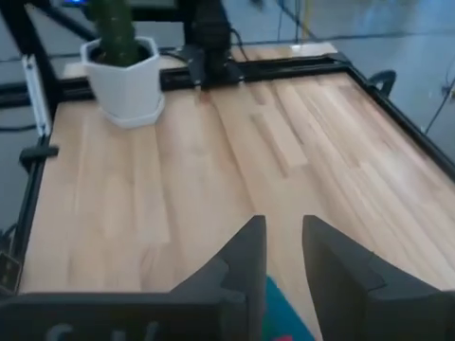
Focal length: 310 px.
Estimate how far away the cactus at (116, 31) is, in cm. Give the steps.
Real span ≈ 5.7 cm
Edge pixels: (100, 35), (133, 28)
Span in the image = √((133 − 100)² + (35 − 28)²) = 34 px
Distance from the camera = focal length × real span ÷ span in the image = 310 × 5.7 ÷ 34 = 52.0 cm
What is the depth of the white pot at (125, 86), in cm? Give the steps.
Real span ≈ 12.0 cm
Edge pixels: (91, 86), (158, 79)
Span in the image = √((158 − 91)² + (86 − 79)²) = 67 px
Distance from the camera = focal length × real span ÷ span in the image = 310 × 12.0 ÷ 67 = 55.5 cm
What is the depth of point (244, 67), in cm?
80.3
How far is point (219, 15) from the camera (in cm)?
66.5
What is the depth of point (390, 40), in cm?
311.3
